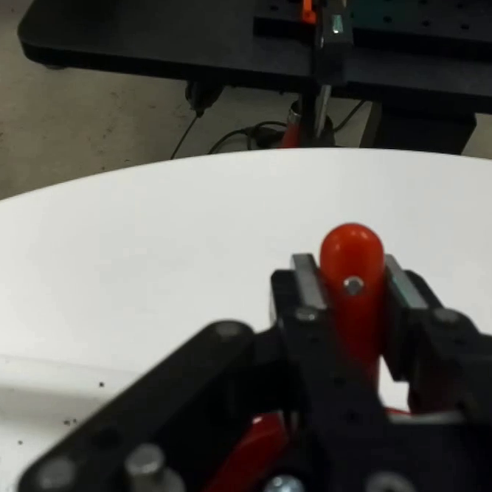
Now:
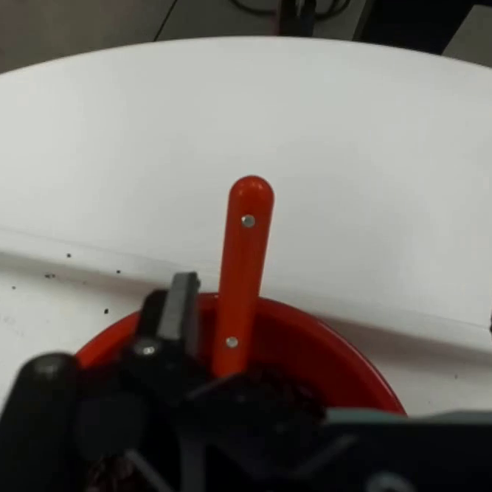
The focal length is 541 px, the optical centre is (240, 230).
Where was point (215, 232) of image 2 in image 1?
hidden
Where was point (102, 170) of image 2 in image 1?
[129, 290]
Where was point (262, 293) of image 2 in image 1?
hidden
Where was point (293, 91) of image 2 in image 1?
[333, 197]
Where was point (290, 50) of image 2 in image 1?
[323, 160]
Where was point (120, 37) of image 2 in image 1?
hidden
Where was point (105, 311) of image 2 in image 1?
hidden
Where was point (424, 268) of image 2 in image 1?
out of view
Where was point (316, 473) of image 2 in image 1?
on the gripper
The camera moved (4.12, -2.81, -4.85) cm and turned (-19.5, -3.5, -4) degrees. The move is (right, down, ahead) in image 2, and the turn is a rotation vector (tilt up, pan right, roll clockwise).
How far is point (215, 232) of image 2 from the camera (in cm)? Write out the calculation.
In image 1: hidden, so can't triangulate
Depth ≈ 29.5 cm
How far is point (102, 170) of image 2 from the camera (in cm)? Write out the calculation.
In image 1: (129, 290)
Lens distortion: small
Corrected for the turn = (129, 290) rotated by (19.5, 3.5, 4) degrees = (164, 97)
Shift in y = 97 - 170 = -73 px
Pixels from centre = 97 - 230 = -133 px
Depth = (focal length * move down - pixels from centre * move ahead) / shift = (541 * (-2.81) - (-133) * (-4.85)) / (-73) = (-1520.21 - 645.05) / (-73) = -2165.26 / (-73) = 29.7 cm
